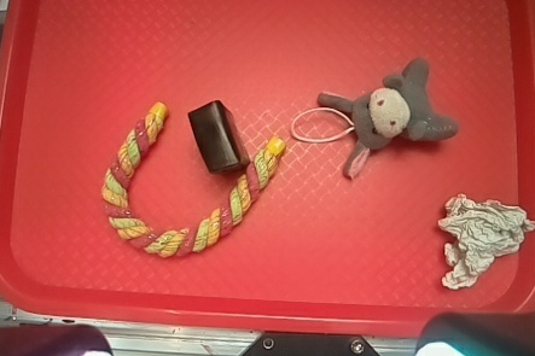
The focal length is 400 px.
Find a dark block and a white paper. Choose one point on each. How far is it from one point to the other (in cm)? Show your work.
Dark block: pixel (217, 136), depth ~ 25.3 cm
White paper: pixel (480, 233), depth ~ 25.7 cm
Difference across the image ~ 18.3 cm
Depth difference = 25.7 - 25.3 = 0.4 cm
Straight-line distance = sqrt(difference across the image**2 + depth difference**2) = sqrt(18.3**2 + 0.4**2) = 18.3 cm
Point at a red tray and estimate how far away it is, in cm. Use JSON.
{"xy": [248, 298], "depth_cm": 27.6}
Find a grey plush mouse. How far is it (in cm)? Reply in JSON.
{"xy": [393, 114], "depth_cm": 25.2}
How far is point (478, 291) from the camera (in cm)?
26.5
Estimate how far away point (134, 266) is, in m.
0.281
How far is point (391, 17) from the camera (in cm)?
29.4
